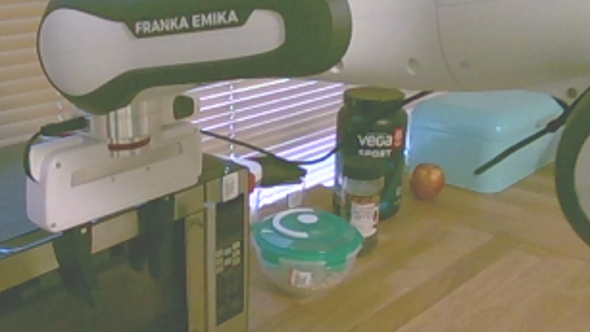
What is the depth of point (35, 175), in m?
0.686
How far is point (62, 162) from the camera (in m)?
0.684
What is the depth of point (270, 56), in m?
0.478
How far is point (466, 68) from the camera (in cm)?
44.8
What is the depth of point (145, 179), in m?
0.763
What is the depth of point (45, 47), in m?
0.570
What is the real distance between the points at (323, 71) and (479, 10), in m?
0.098
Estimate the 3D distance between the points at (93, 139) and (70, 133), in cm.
2.2
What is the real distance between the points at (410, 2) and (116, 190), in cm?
37.0
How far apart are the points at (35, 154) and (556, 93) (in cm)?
42.5
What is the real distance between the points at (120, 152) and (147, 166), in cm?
4.7
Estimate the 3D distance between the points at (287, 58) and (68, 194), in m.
0.295
